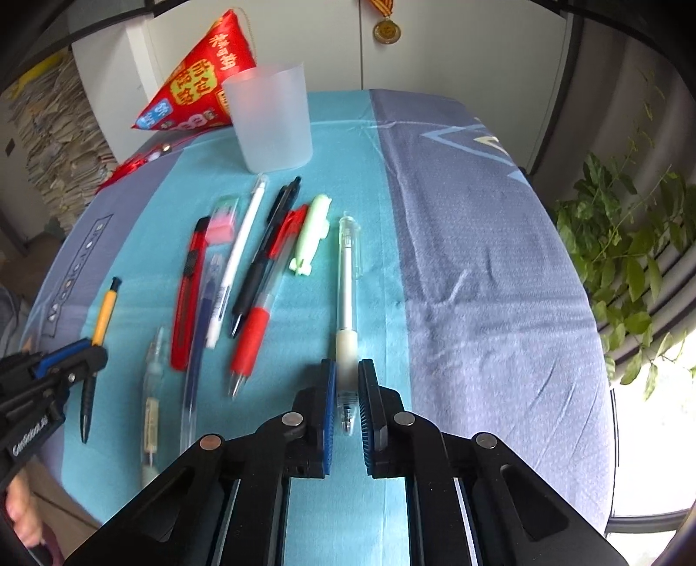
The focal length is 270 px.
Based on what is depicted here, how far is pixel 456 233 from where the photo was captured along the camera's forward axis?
6.78 inches

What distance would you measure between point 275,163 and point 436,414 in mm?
229

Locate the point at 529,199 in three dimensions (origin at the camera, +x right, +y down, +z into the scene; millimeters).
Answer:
(170, -90, 194)

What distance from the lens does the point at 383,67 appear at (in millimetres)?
450

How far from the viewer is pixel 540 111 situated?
1.493 feet

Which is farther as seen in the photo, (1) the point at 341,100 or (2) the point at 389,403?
(1) the point at 341,100

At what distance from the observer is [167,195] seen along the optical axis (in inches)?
8.75

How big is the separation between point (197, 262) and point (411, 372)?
15.1cm

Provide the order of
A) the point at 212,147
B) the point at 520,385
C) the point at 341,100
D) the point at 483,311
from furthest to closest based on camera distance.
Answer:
the point at 341,100
the point at 212,147
the point at 483,311
the point at 520,385

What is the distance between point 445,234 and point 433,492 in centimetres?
16.0

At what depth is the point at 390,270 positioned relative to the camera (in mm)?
157

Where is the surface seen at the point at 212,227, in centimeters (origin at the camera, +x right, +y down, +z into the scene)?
(-9.7, -5.1, 17.4)

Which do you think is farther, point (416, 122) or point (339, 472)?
point (416, 122)

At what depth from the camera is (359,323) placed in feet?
0.461

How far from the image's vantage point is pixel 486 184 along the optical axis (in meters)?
0.204

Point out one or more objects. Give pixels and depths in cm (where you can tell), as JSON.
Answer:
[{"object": "green highlighter", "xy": [312, 235], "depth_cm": 16.2}, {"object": "red-grip pen", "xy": [257, 322], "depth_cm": 13.4}, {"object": "clear white pen", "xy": [347, 288]}, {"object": "red utility knife", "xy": [188, 296], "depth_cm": 14.8}, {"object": "frosted plastic cup", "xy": [272, 122], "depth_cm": 17.9}]

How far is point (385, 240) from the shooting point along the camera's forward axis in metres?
0.170

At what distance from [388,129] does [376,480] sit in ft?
1.031
